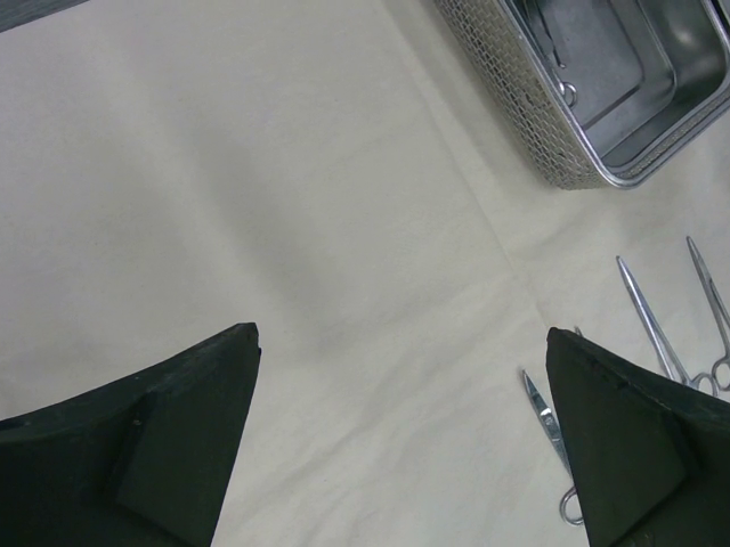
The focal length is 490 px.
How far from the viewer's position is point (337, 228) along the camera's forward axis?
319 millimetres

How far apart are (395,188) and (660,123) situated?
21.5cm

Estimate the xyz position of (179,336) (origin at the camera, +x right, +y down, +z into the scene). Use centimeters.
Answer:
(-10.7, 3.7, 29.7)

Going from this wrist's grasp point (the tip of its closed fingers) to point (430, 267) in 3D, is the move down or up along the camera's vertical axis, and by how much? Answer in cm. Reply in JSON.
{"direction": "up", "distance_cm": 2.3}

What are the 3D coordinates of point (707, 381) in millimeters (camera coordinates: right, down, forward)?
(295, 93, 395)

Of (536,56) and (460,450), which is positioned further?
(460,450)

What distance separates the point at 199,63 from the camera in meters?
0.30

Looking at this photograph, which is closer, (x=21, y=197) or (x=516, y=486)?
(x=21, y=197)

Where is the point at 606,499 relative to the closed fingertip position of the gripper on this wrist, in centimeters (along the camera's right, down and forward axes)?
(4.0, 3.0, -4.9)

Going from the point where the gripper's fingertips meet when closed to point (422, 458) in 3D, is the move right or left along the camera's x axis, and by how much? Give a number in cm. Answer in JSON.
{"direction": "right", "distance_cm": 2.9}

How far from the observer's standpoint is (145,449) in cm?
8.9

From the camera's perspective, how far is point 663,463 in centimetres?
7.7

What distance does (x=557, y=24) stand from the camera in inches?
13.78

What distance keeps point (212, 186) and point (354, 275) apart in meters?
0.10

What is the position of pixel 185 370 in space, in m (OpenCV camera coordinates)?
(-0.037, 0.020, 0.107)

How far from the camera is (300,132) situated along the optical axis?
314 millimetres

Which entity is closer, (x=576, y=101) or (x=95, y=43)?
(x=95, y=43)

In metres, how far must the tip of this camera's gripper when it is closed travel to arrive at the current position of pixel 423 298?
0.19

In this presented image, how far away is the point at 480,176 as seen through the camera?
34.3 cm

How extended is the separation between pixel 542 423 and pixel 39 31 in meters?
0.40

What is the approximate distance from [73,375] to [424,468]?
22.1 cm

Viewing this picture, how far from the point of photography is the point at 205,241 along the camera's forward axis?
0.30 metres

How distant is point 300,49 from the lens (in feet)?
1.03

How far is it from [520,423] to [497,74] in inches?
9.66

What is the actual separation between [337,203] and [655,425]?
259mm
